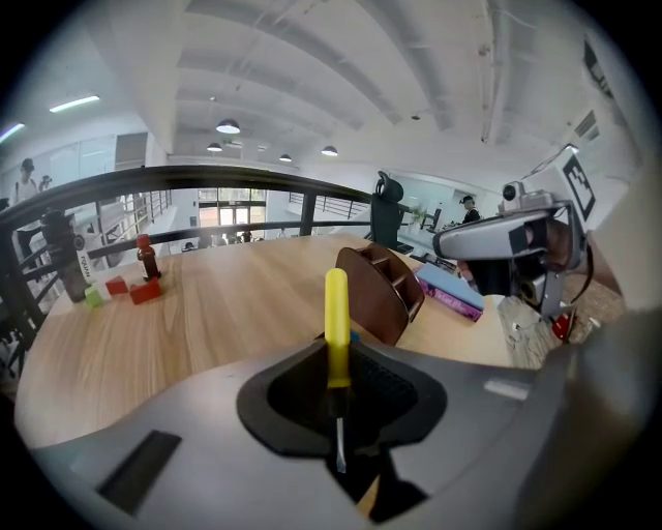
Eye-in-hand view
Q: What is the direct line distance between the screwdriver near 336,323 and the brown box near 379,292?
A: A string stretched from the screwdriver near 336,323 to the brown box near 379,292 would measure 15 centimeters.
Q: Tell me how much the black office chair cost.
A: Can't tell from the photo.
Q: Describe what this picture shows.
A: A wide-angle gripper view shows a yellow-handled tool held over a wooden table with small blocks, a bottle and a brown organizer, in a bright room with a dark railing.
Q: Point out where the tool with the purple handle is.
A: The tool in the gripper has a yellow handle, not a purple one.
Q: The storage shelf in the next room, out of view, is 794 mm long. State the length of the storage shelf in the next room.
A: 794 mm
